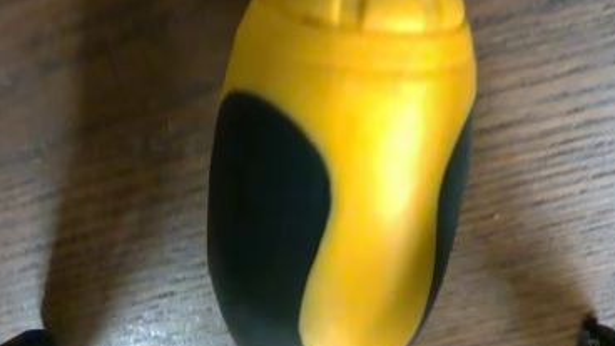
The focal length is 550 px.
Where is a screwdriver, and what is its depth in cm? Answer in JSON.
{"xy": [343, 146], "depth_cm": 5.0}
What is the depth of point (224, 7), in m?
0.07
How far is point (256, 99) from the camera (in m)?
0.05
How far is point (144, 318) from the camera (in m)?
0.10
